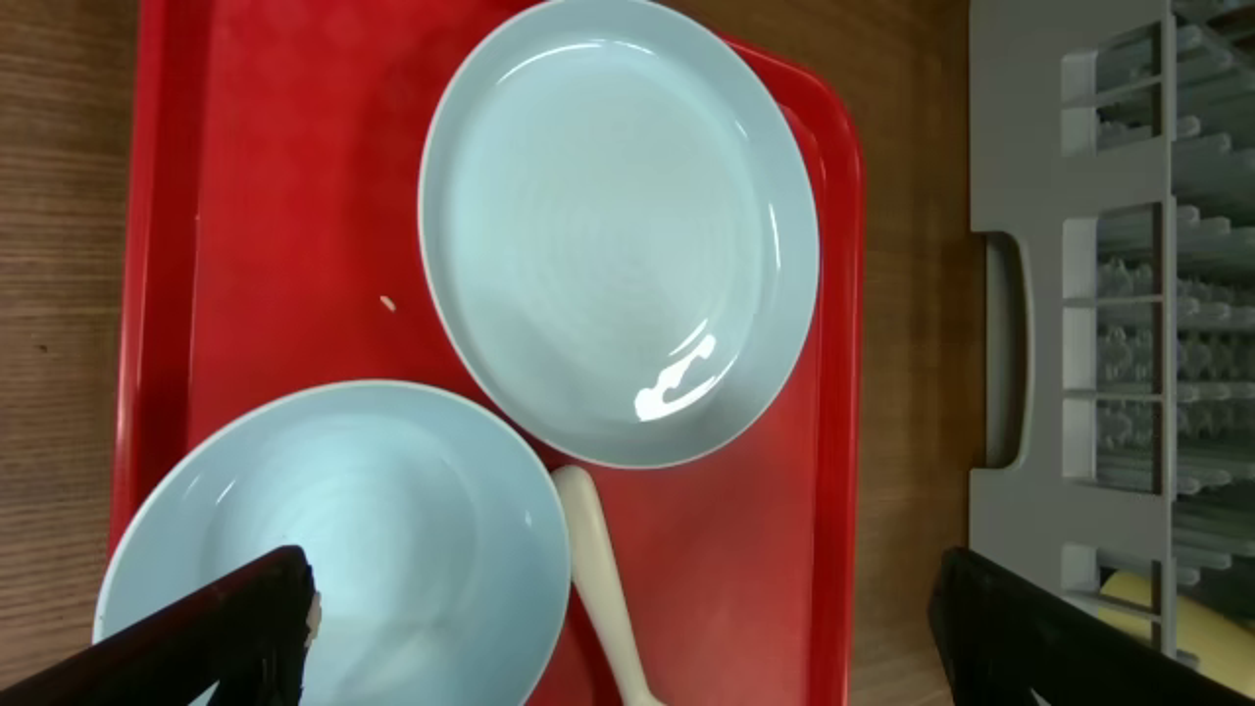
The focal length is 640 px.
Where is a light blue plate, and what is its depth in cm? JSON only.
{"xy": [373, 471], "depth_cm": 21.6}
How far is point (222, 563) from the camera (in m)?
0.192
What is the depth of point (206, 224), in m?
0.193
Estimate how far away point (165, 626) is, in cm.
6.8
